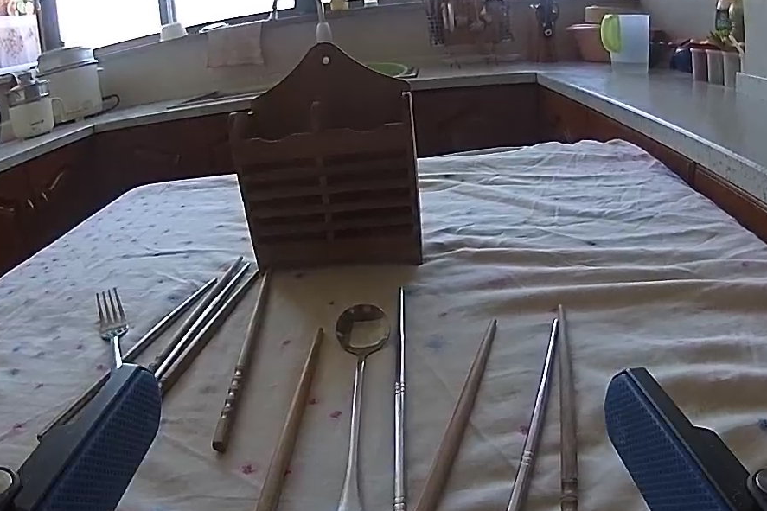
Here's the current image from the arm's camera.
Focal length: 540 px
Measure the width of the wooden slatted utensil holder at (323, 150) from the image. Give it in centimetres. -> About 14.6 cm across.
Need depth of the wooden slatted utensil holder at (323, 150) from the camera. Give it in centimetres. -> Its depth is about 41.0 cm.
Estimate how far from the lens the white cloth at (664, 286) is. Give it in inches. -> 13.1 in or so.
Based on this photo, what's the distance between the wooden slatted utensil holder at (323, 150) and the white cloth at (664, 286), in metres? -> approx 0.273 m
